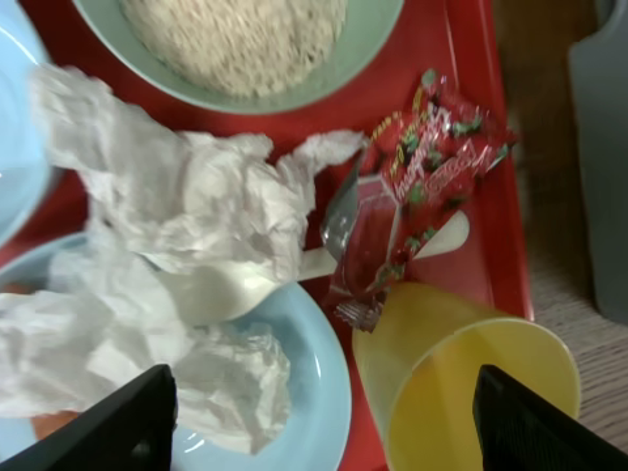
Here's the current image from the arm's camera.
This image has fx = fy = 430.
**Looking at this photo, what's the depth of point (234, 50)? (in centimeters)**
18 centimeters

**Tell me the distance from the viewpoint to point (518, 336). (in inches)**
7 inches

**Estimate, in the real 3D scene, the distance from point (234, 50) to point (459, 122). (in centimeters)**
11 centimeters

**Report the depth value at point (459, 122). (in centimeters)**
21 centimeters

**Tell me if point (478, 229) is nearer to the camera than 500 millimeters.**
Yes

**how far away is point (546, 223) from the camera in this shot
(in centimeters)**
24 centimeters

